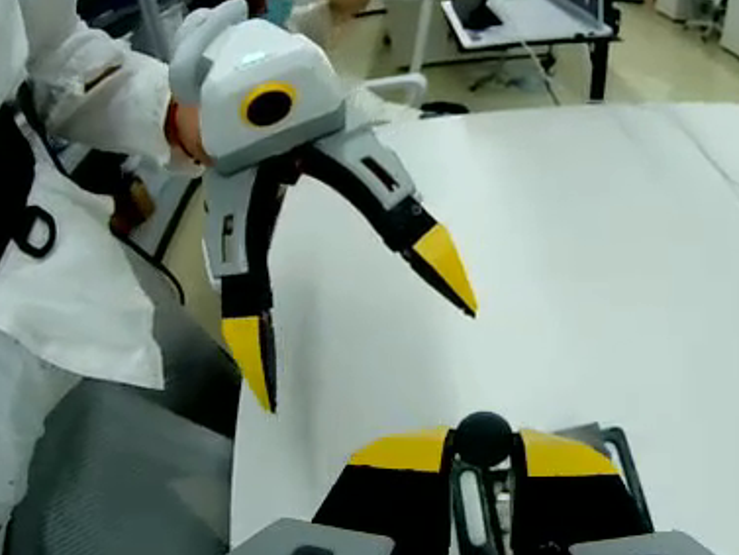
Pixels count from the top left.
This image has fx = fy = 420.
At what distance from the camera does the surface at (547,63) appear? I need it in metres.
2.159 m
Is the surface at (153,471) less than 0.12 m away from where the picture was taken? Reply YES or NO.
NO
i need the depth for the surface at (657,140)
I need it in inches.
18.4 in
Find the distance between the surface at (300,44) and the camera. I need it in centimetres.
16.7 cm
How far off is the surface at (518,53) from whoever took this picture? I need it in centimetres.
238.2 cm
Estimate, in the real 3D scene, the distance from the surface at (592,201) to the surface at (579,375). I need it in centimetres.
22.6 cm
